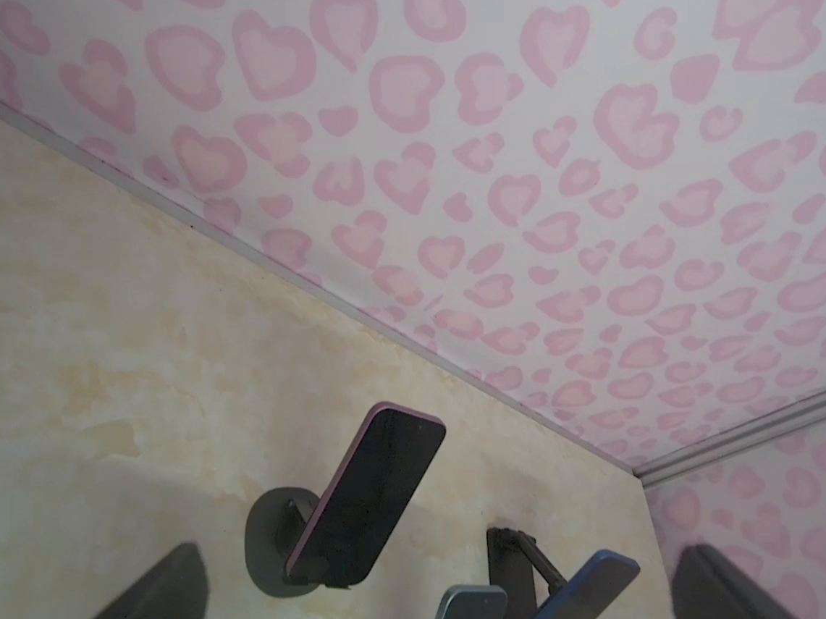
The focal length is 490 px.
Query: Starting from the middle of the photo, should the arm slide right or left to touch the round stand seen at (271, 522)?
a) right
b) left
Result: b
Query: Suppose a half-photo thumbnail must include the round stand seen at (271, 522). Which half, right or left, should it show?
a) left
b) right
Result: a
